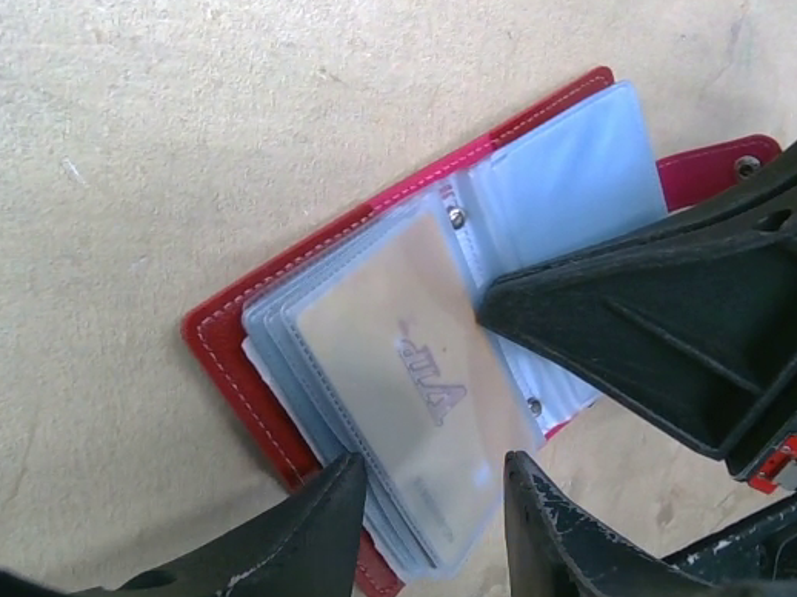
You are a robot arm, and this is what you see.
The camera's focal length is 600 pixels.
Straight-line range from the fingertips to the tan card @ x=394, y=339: 34 millimetres.
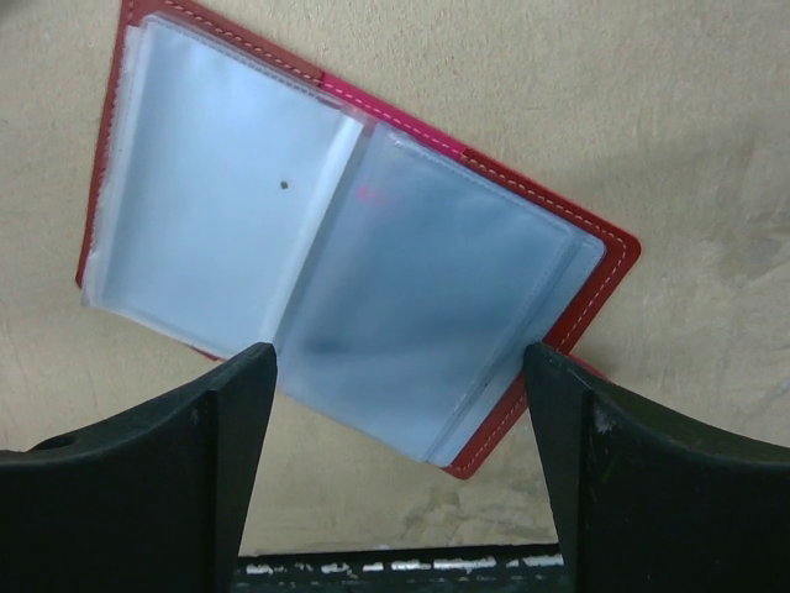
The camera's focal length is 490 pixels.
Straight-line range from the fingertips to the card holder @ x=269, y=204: 60 millimetres.
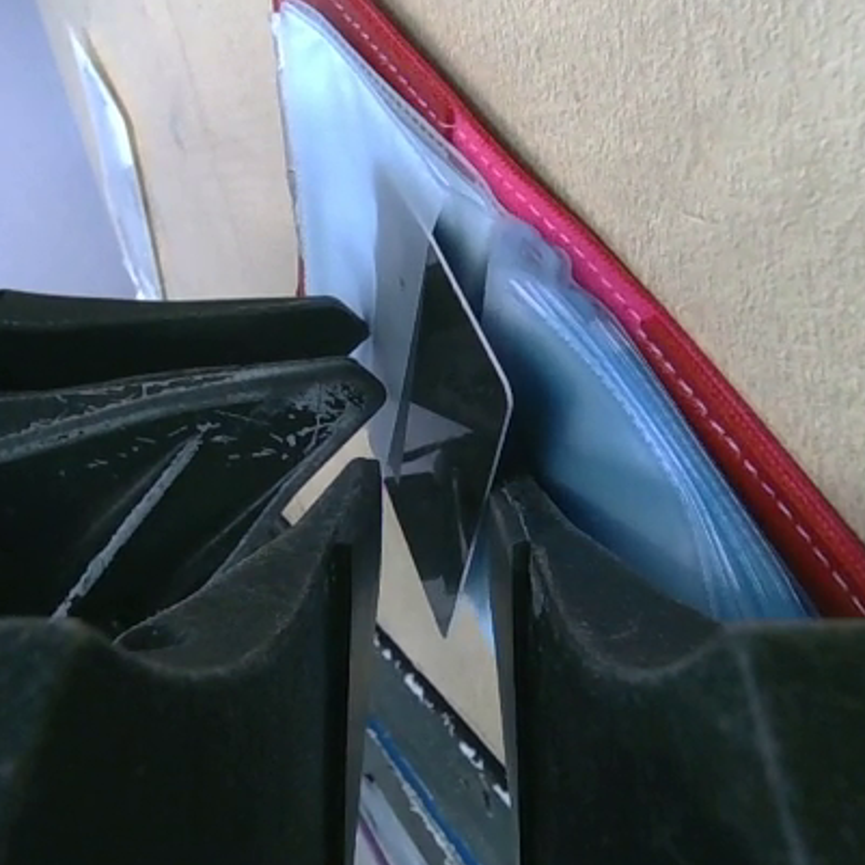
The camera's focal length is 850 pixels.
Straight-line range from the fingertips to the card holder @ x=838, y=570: 75 millimetres.
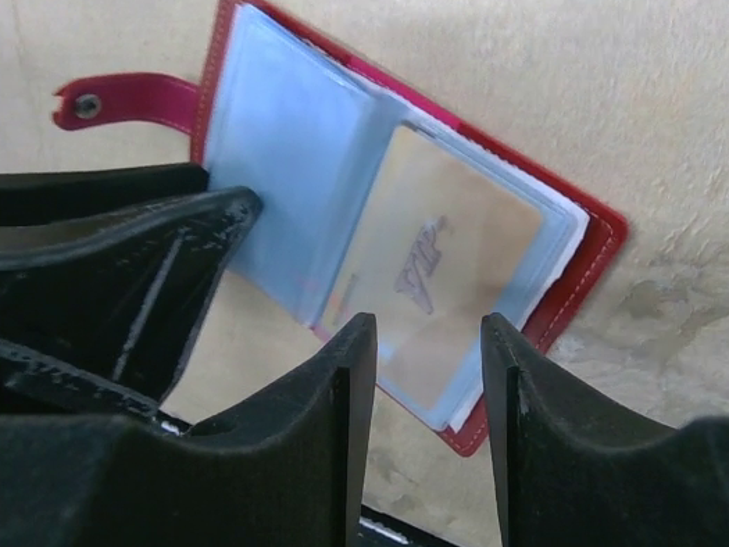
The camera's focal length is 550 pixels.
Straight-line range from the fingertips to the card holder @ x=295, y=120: 85 millimetres.
